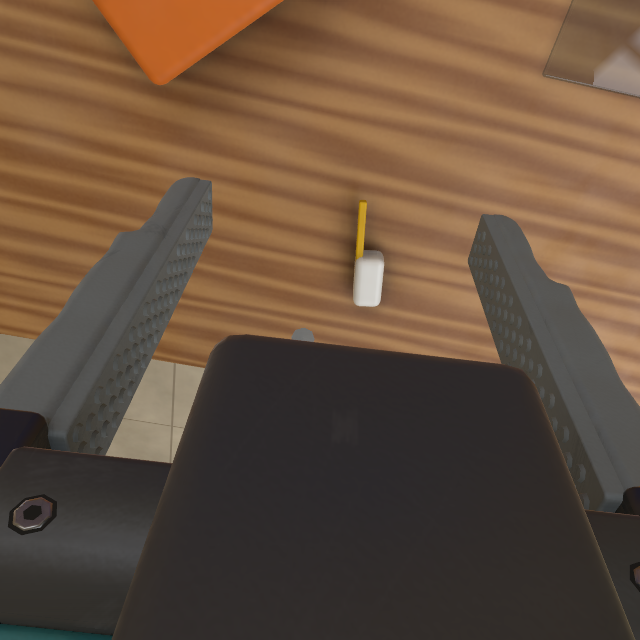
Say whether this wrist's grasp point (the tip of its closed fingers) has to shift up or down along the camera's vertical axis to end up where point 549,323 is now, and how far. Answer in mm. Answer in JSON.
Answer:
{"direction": "down", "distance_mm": 31}

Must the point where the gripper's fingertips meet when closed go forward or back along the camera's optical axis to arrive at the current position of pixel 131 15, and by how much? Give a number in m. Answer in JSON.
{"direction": "forward", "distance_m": 0.049}

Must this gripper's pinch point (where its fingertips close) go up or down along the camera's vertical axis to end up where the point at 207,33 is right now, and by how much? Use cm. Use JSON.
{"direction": "up", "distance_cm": 8.5}

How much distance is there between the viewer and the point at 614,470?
0.279 ft

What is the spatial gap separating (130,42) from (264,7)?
0.187 feet

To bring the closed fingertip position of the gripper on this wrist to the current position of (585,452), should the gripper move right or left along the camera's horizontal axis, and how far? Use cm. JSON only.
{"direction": "right", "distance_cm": 3.6}

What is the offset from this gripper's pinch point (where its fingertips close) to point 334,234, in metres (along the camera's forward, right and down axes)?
(0.135, 0.001, -0.018)

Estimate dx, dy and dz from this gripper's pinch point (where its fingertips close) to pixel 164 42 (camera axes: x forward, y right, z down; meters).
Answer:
(0.054, -0.071, -0.083)

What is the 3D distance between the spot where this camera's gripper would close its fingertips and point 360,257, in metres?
0.13

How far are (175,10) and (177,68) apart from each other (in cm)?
2.2

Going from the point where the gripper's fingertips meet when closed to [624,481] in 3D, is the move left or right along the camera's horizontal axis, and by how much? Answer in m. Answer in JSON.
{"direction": "right", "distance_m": 0.039}

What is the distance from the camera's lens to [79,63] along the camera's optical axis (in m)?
0.25

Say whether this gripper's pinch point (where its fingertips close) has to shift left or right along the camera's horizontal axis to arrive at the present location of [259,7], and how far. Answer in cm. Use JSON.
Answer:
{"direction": "left", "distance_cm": 3.1}

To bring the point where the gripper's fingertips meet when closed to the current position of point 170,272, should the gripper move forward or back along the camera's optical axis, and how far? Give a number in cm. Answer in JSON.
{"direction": "back", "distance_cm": 4.2}

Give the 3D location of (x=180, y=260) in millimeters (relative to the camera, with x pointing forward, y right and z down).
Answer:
(132, -34, -15)

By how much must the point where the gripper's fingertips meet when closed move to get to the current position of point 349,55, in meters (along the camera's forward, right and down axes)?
(0.081, 0.006, -0.091)

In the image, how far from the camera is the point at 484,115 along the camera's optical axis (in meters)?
0.26

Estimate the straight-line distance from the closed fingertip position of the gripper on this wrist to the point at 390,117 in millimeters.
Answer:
122

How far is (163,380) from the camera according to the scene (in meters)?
1.36

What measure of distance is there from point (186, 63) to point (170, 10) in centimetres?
2.0
